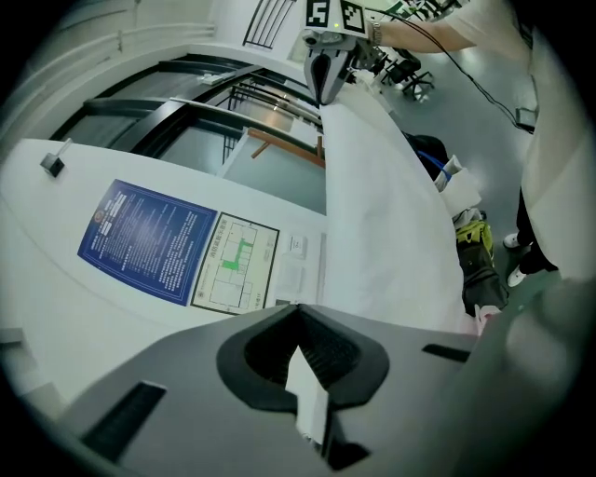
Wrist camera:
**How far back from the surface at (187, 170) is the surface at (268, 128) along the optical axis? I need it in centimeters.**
68.2

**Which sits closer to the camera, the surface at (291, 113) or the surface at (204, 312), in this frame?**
surface at (204, 312)

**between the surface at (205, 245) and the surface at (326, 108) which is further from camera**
surface at (205, 245)

